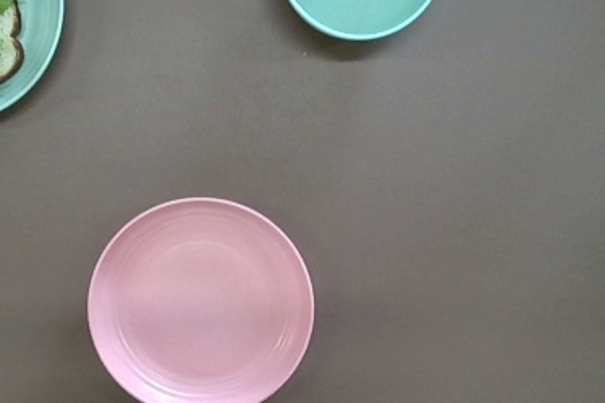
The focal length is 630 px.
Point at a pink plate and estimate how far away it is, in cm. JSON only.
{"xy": [201, 300], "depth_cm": 57.0}
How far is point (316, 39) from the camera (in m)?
0.54
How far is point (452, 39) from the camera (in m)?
0.54
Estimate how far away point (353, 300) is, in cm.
57.4
